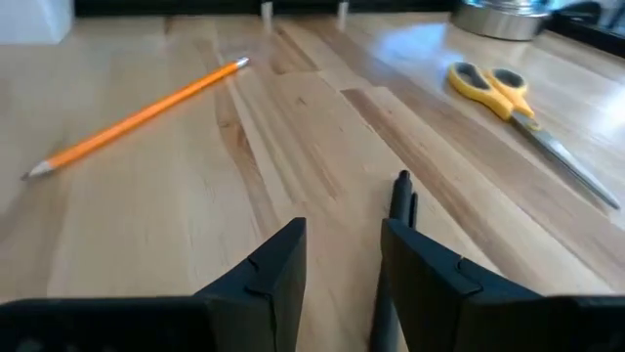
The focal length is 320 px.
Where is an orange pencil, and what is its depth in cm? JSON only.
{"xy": [138, 117], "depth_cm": 20.5}
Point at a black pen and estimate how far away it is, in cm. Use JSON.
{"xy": [400, 194], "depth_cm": 16.9}
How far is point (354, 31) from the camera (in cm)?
39.3
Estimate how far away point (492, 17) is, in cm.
41.7
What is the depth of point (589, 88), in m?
0.32
